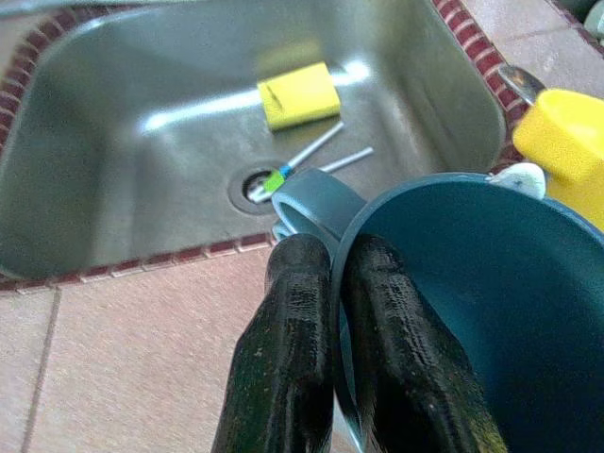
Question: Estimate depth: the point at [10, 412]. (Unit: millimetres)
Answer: About 193 millimetres

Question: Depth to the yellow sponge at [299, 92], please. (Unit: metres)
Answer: About 0.483 metres

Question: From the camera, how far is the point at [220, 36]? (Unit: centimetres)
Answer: About 44.2 centimetres

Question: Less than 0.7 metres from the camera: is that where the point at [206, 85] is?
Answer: Yes

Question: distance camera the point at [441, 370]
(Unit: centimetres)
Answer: About 5.2 centimetres

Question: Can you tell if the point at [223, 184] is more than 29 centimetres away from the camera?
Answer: Yes

